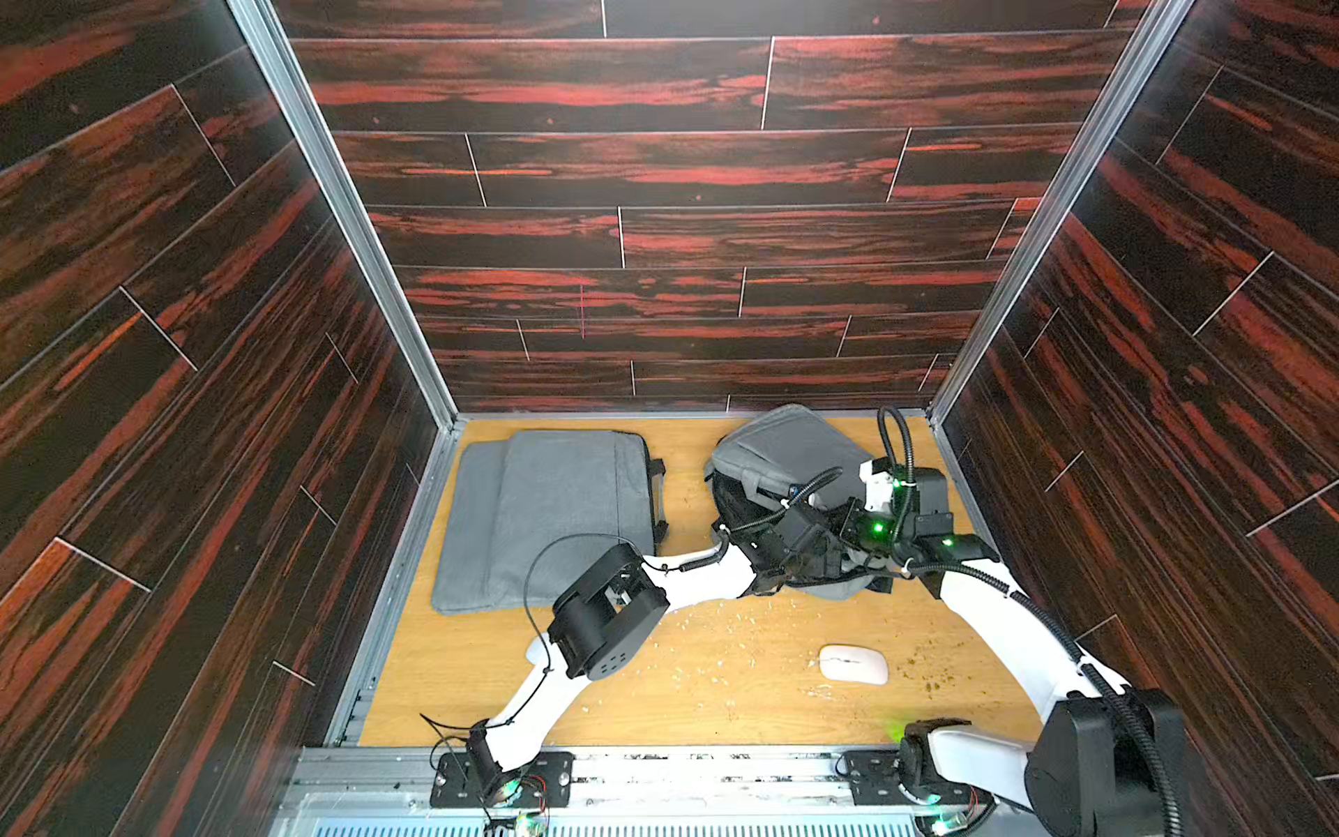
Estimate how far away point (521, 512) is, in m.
0.964
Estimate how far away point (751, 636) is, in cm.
88.1
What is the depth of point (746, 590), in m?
0.686
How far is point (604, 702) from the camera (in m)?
0.823
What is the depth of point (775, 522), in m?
0.741
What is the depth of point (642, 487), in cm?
103.4
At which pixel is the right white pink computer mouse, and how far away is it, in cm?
(858, 664), 83.9 cm
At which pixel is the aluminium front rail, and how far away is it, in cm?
(799, 785), 75.9 cm
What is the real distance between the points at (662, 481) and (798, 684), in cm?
45.7
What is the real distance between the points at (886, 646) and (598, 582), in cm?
57.2
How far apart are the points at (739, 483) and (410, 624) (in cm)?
64.7
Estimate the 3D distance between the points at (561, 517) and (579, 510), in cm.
3.7
